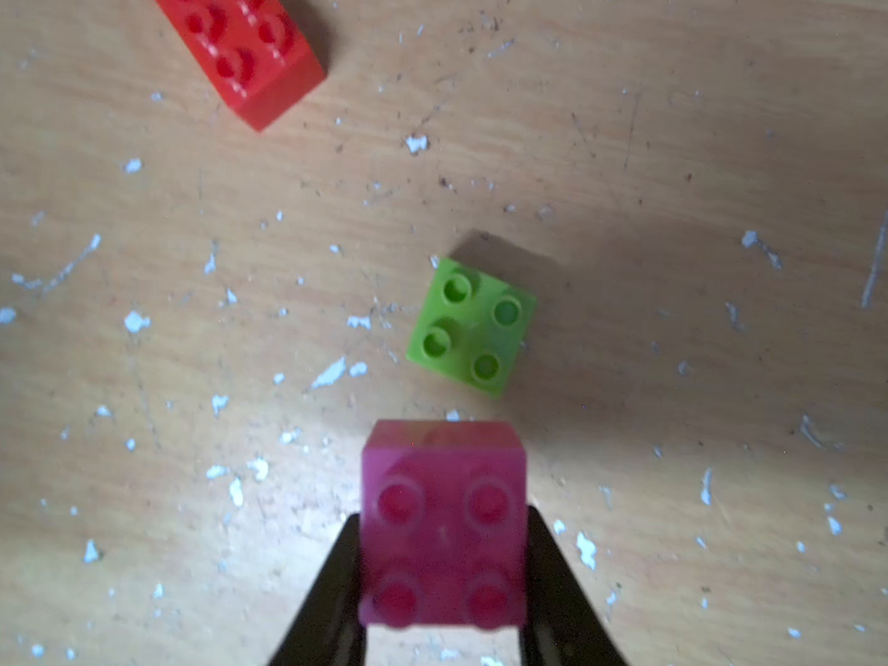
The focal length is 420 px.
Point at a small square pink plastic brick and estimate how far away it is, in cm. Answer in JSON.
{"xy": [443, 473], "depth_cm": 7.8}
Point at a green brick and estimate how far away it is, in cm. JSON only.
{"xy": [477, 313], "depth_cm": 12.9}
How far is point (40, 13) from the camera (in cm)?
15.6
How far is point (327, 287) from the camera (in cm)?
15.0
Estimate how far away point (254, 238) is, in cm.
15.2
